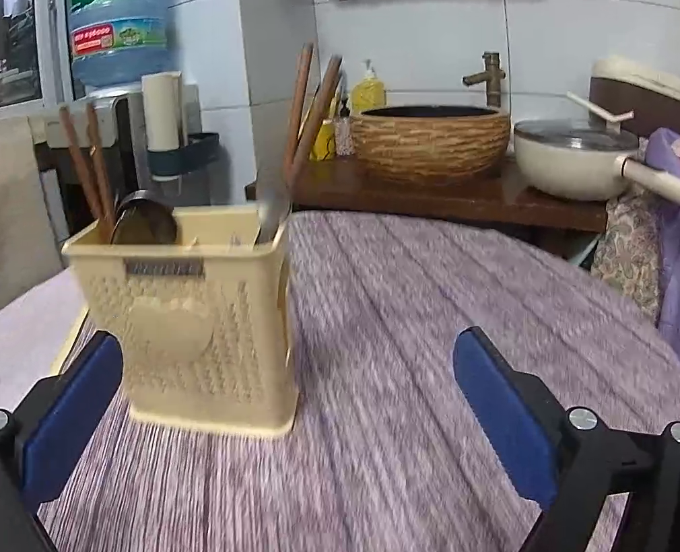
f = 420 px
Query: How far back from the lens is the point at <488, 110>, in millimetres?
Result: 929 millimetres.
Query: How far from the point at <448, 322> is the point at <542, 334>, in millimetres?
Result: 99 millimetres.
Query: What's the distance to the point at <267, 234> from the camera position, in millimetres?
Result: 251 millimetres.
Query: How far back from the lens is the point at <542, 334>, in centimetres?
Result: 37.9 centimetres.
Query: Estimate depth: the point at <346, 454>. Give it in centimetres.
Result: 27.5 centimetres.
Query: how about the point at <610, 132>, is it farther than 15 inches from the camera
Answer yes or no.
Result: Yes.
